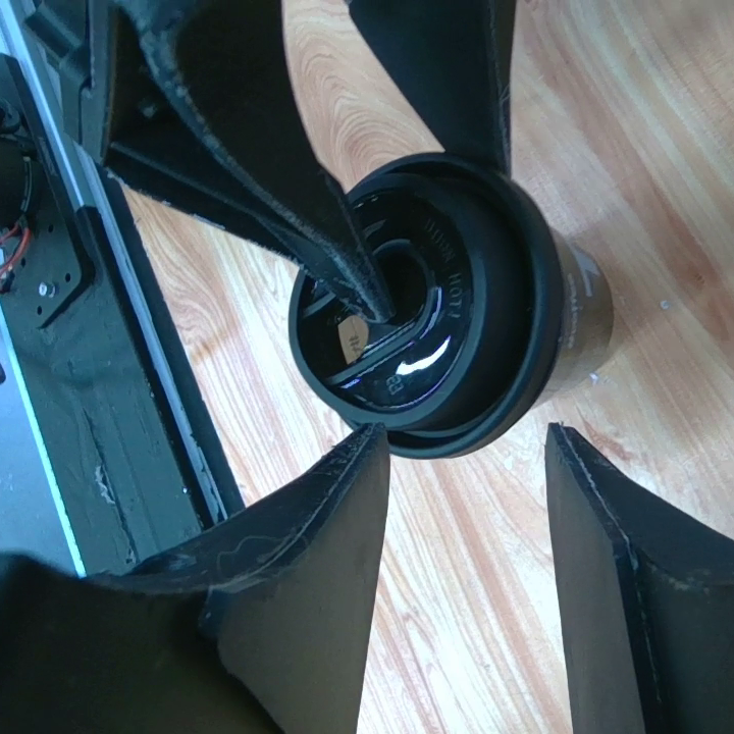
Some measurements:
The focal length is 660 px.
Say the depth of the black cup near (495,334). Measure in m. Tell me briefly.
0.166 m, roughly.
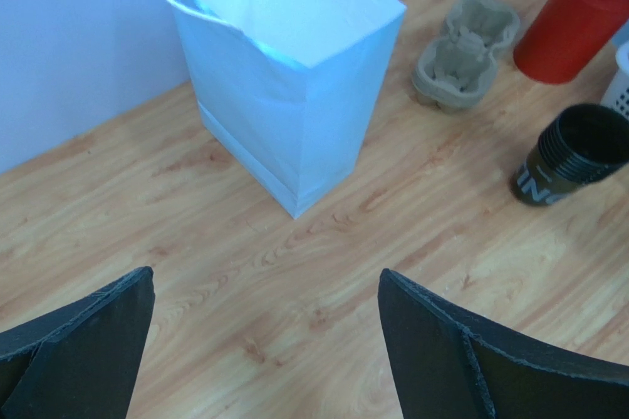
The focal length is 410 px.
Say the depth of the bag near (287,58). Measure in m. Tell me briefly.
0.319 m, roughly.
